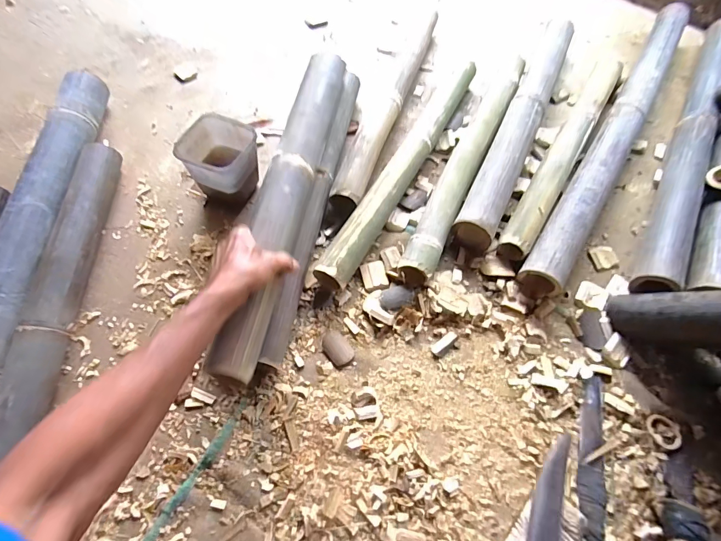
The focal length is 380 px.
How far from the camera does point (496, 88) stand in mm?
825

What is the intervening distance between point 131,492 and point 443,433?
44.6cm

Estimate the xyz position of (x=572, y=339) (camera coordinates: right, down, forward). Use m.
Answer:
(0.355, 0.116, 0.634)

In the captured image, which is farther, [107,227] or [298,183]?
[107,227]

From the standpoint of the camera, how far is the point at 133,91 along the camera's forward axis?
2.642 ft

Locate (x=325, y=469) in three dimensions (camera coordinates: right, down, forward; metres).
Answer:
(-0.050, 0.283, 0.538)

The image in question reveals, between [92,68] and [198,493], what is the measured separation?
888 mm

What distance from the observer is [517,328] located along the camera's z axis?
638mm

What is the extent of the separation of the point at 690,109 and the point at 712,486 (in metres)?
0.777

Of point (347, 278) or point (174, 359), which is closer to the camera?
point (174, 359)

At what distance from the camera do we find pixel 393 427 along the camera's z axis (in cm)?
56.6

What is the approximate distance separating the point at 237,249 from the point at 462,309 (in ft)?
1.231

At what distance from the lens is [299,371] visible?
1.952 feet

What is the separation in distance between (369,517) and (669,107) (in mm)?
1109

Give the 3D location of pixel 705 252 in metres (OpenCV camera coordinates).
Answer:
(0.617, -0.033, 0.675)

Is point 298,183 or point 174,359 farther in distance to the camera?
point 298,183

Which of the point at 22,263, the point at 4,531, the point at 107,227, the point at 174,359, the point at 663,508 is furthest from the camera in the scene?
the point at 107,227

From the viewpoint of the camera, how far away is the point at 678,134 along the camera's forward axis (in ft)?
2.726

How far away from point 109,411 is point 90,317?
1.256 ft

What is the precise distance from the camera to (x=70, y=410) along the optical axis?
29.8 cm

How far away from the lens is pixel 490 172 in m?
0.707

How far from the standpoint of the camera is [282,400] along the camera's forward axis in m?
0.568

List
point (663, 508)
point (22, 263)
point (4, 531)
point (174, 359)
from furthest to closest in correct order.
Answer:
point (22, 263) → point (663, 508) → point (174, 359) → point (4, 531)
